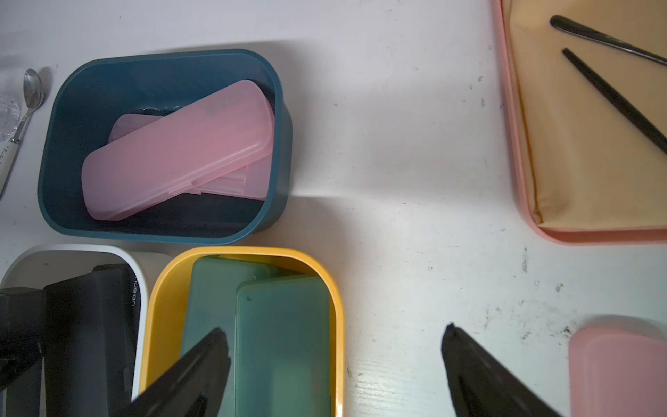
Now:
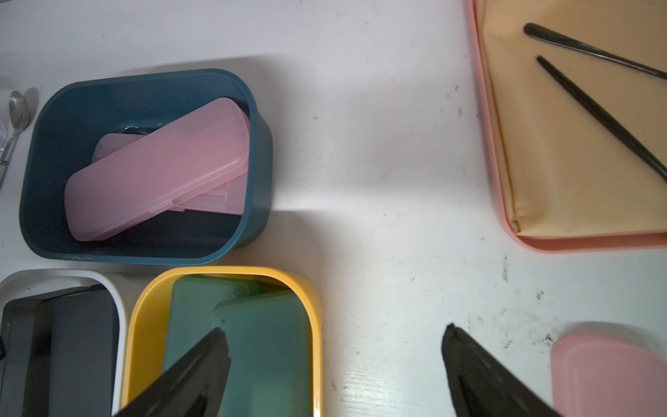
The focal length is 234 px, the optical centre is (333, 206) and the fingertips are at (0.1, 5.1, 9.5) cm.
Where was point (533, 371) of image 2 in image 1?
[551, 362]
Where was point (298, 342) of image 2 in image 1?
[321, 324]
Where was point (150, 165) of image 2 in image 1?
[169, 146]
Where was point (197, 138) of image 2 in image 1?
[218, 121]
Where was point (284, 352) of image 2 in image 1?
[307, 334]
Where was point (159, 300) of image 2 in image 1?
[179, 279]
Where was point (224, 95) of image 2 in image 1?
[246, 77]
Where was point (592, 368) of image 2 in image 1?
[610, 361]
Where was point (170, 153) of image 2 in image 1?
[190, 135]
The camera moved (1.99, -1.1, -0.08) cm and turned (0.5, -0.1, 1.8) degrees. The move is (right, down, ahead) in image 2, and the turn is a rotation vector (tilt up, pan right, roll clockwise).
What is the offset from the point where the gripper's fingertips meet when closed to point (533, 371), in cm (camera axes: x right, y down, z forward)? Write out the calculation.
In image 1: (551, 362)
Lens distortion: small
With the camera's turn undone = (551, 362) rotated by (-0.5, 0.1, -1.8) degrees = (558, 358)
Parallax in x = 558 - 533 = 25 px
Pixels from centre = 558 - 333 = 225 px
Depth = (focal length * move right - pixels from centre * move ahead) / parallax = (234 * 1.99 - 225 * (-0.08)) / 25 = (465.66 - (-18)) / 25 = 483.66 / 25 = 19.3 cm
Right of the camera ≈ 16.5 cm
Down from the camera ≈ 12.7 cm
Offset = (right, down, depth) - fingertips = (16.5, 12.7, 19.3) - (0.1, 5.1, 9.5) = (16.4, 7.6, 9.8) cm
Would closing now pinch that exact spot? no
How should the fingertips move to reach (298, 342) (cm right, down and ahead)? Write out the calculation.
In image 1: (321, 324)
Lens distortion: small
With the camera's turn undone = (321, 324) rotated by (-0.5, 0.1, -1.8) degrees = (325, 327)
Parallax in x = 325 - 298 = 27 px
Pixels from centre = 325 - 333 = -8 px
Depth = (focal length * move right - pixels from centre * move ahead) / parallax = (234 * 1.99 - (-8) * (-0.08)) / 27 = (465.66 - 0.64) / 27 = 465.02 / 27 = 17.2 cm
Right of the camera ≈ -2.6 cm
Down from the camera ≈ 9.3 cm
Offset = (right, down, depth) - fingertips = (-2.6, 9.3, 17.2) - (0.1, 5.1, 9.5) = (-2.7, 4.2, 7.7) cm
Would closing now pinch that exact spot? no
